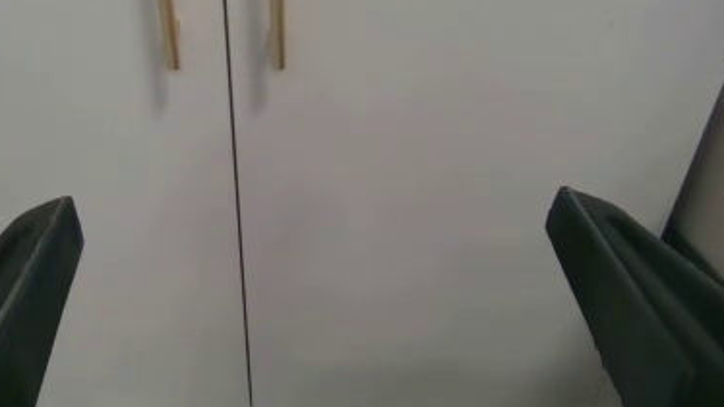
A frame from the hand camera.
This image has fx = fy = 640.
Quick one: depth of the cabinet doors at pixel (235, 138)?
a) 486 millimeters
b) 233 millimeters
c) 112 millimeters
=> a
camera to point (531, 192) distance pls
a) 287 millimeters
b) 545 millimeters
=> b
in the picture how much farther away point (283, 375) is than point (529, 212)
a) 86 millimeters
b) 56 millimeters
=> a
how far away is point (55, 86) from the camera in this shot
a) 202 millimeters
b) 444 millimeters
=> b
Which has the larger depth value, point (107, 35) or point (328, 175)?
a) point (107, 35)
b) point (328, 175)
=> b
How far away does point (301, 270) sit from the point where this was shot?
a) 983 millimeters
b) 565 millimeters
=> b
